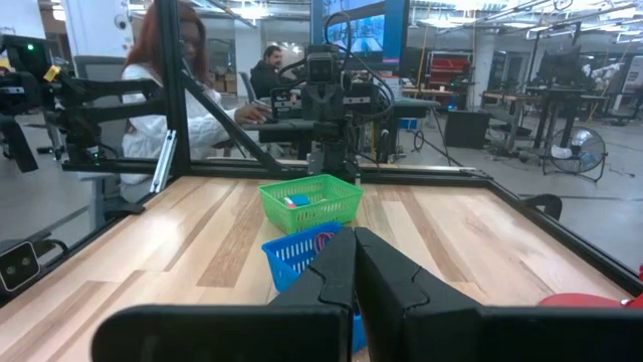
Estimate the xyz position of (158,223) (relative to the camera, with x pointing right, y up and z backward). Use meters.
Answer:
(-0.270, -0.067, -0.536)

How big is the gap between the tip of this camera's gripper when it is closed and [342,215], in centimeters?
44.7

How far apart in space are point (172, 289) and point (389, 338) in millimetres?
378

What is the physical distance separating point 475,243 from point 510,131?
3735mm

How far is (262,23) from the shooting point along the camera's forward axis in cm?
373.4

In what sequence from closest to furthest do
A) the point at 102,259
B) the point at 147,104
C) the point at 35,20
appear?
the point at 102,259, the point at 147,104, the point at 35,20

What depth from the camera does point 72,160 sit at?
0.761 meters

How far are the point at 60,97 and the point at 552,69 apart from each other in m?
4.264

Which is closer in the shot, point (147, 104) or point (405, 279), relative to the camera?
point (405, 279)

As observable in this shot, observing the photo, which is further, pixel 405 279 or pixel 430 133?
pixel 430 133

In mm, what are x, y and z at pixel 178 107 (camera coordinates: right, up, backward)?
(-319, 168, -721)

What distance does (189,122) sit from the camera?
772mm

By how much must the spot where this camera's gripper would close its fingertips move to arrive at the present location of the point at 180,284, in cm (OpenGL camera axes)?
(-18.1, -10.3, -28.1)

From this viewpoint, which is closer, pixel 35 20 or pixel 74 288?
pixel 74 288

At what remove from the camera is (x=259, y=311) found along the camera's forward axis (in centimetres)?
3.5

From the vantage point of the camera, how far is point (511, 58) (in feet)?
11.821

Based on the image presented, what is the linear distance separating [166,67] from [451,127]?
3.588m

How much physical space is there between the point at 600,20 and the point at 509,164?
1649 mm

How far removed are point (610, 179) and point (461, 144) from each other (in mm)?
1507

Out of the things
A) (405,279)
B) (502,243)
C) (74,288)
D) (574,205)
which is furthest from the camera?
(574,205)

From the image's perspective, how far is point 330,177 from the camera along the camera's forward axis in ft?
2.077

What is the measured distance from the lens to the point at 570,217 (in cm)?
246.7

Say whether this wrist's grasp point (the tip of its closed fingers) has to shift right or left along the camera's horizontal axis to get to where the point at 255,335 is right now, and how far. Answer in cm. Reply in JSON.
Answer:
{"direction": "left", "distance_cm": 1.8}

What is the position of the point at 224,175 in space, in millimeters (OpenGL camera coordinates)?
(-233, 18, -780)

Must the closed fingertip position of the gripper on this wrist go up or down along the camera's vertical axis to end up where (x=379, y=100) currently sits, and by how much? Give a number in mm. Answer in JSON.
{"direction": "up", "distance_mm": 169}

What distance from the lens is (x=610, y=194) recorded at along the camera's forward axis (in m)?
2.958

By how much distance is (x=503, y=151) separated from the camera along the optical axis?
3.738 meters
